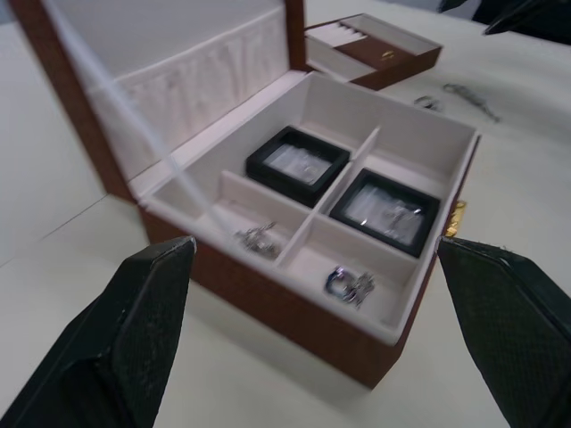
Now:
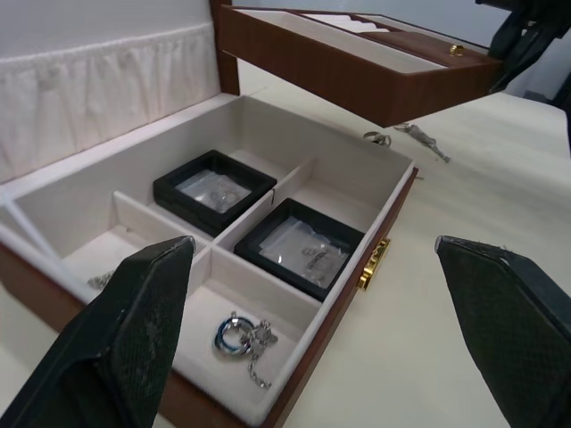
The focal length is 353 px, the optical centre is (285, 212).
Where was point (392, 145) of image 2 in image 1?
[445, 110]
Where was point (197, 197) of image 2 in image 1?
[284, 170]
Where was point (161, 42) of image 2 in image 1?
[246, 32]
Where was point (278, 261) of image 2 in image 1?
[363, 223]
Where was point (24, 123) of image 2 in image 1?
[158, 119]
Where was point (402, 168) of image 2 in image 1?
[465, 136]
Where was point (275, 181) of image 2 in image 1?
[349, 153]
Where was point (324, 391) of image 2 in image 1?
[415, 326]
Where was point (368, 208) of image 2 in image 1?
[432, 172]
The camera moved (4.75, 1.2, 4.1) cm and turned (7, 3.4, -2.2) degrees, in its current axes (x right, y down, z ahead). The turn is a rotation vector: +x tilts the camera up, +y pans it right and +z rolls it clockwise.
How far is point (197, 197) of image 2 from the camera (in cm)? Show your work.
Same point in image 1: (284, 170)
Lens distortion: small
With the camera's turn undone = (284, 170) rotated by (-7, -3.4, 2.2) degrees = (264, 213)
Disparity in x = 264 - 197 = 67 px
Pixels from centre = 264 - 285 = -21 px
Depth = (focal length · move right - pixels from centre · move ahead) / disparity = (353 · 4.75 - (-21) · 4.1) / 67 = (1676.75 - (-86.1)) / 67 = 1762.85 / 67 = 26.3 cm
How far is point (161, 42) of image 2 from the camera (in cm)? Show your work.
Same point in image 1: (246, 32)
Lens distortion: small
With the camera's turn undone = (246, 32) rotated by (-7, -3.4, 2.2) degrees = (233, 81)
Disparity in x = 233 - 161 = 72 px
Pixels from centre = 233 - 285 = -52 px
Depth = (focal length · move right - pixels from centre · move ahead) / disparity = (353 · 4.75 - (-52) · 4.1) / 72 = (1676.75 - (-213.2)) / 72 = 1889.95 / 72 = 26.2 cm
